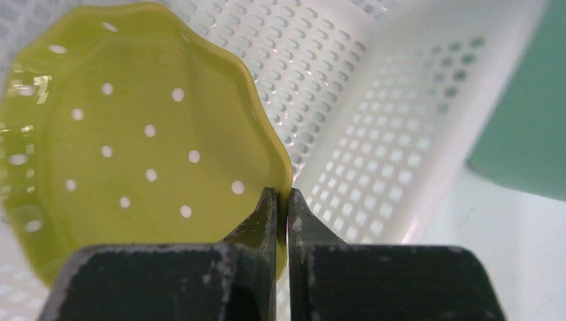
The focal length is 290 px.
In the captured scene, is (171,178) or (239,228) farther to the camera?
(171,178)

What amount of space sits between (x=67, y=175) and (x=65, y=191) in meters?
0.010

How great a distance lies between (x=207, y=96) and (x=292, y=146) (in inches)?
3.40

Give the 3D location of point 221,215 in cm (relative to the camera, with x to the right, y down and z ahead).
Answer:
(-3.7, 3.1, 16.7)

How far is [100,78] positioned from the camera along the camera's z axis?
175mm

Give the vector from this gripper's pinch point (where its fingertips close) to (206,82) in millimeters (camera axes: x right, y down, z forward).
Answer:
(-46, -63, 18)

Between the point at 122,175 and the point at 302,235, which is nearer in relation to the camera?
the point at 302,235

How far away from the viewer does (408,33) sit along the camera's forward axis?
237 mm

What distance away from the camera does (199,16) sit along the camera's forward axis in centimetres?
21.5

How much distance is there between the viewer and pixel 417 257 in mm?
34

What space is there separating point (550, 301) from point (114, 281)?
401 millimetres

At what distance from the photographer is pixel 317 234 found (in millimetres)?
86

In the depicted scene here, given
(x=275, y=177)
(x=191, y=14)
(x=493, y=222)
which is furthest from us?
(x=493, y=222)

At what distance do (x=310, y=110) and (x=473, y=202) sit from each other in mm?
178

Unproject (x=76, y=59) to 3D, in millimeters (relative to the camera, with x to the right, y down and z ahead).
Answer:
(-127, -62, 172)

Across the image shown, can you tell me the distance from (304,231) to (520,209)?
0.947 feet

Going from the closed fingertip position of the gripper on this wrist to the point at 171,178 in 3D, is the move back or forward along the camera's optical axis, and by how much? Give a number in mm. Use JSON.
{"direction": "forward", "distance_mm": 25}

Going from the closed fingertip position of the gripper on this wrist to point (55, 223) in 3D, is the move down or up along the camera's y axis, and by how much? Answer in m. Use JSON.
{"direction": "down", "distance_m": 0.022}

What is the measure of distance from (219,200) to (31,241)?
0.117m

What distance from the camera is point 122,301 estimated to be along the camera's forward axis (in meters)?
0.031

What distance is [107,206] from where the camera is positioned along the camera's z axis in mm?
181

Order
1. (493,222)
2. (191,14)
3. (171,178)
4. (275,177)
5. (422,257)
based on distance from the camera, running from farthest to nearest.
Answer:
(493,222) → (191,14) → (171,178) → (275,177) → (422,257)

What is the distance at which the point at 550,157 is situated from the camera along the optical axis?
0.598 feet

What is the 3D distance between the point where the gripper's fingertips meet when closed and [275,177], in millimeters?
10

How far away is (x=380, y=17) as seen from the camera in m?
0.236

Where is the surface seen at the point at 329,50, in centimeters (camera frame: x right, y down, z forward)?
(3.5, -9.0, 23.1)

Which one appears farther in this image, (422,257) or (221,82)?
(221,82)
